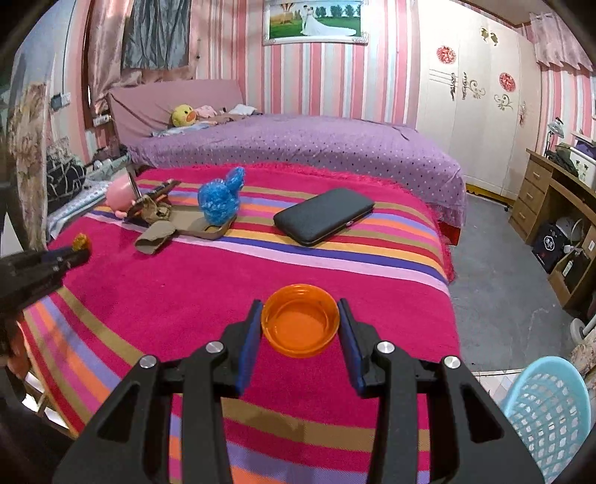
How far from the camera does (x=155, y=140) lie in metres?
1.29

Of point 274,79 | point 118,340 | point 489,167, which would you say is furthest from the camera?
point 274,79

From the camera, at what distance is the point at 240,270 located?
0.26 m

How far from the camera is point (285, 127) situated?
4.537 ft

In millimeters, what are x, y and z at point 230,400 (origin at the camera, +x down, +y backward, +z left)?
(117, -139, 52)

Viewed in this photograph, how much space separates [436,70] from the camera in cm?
140.3

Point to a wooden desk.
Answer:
[555,201]

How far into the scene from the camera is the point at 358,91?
2270 mm

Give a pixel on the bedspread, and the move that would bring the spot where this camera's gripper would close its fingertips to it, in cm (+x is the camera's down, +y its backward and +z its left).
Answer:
(168,298), offset (2.2, -8.7, 14.3)

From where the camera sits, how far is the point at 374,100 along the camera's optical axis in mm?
2276

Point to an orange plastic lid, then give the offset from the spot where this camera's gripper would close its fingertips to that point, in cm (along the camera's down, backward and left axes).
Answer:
(300, 320), offset (0.4, 1.2, 0.0)

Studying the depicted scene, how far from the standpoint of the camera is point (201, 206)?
12.43 inches

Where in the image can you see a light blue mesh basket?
(548, 413)

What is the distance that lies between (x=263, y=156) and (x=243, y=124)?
2.833 ft

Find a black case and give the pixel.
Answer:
(324, 216)

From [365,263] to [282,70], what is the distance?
3.08 metres

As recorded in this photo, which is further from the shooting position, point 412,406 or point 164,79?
point 164,79

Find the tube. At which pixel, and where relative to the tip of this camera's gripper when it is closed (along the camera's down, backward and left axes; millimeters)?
(155,238), offset (-44, -143, 199)

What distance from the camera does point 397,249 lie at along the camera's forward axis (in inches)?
11.10

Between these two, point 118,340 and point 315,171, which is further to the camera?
point 315,171

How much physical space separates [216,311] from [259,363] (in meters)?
0.07

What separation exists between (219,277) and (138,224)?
0.775ft

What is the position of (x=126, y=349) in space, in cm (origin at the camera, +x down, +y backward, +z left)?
(10.2, -15.8, 16.7)
